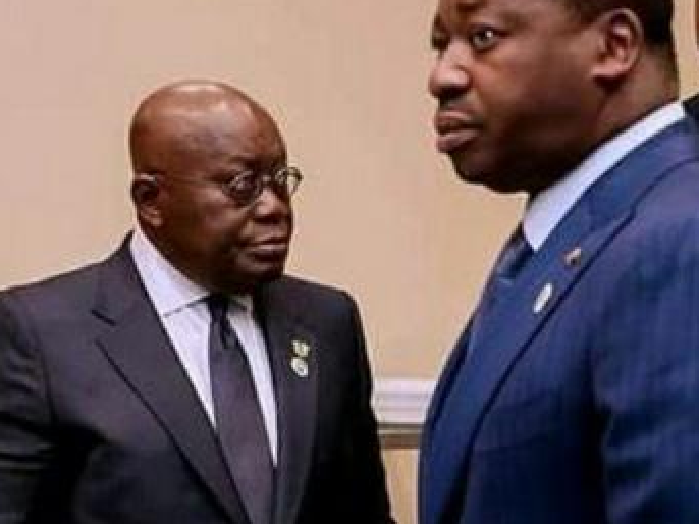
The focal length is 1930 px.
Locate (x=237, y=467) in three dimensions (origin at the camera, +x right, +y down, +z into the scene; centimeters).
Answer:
(-14, 26, 246)

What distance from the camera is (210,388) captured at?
251cm

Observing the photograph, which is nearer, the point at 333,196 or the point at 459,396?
the point at 459,396

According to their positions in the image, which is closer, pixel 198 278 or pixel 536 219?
pixel 536 219

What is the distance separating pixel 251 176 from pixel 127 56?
39.6 inches

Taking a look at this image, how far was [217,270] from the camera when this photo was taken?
2537 millimetres

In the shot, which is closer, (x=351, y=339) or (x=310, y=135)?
(x=351, y=339)

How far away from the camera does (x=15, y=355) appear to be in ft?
8.16

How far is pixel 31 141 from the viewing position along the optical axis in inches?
136

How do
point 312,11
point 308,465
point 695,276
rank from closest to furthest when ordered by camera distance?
point 695,276
point 308,465
point 312,11

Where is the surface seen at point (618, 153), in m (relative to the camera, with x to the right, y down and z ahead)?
(0.22, -0.09, 1.62)

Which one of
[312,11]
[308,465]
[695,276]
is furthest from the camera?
[312,11]

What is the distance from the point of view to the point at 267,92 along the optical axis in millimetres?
3576

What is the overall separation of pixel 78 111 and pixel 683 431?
220 cm

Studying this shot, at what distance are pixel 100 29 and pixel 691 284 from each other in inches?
85.8

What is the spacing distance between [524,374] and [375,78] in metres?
2.13

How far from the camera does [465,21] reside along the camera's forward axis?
164 centimetres

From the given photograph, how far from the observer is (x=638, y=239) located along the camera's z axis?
4.94 ft

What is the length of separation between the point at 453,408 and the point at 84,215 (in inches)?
75.4

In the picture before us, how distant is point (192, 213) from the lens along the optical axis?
2536mm

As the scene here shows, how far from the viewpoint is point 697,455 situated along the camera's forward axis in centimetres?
142

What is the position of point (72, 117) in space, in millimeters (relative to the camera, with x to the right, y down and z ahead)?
(-502, -262, 3467)

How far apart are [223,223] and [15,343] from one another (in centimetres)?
31
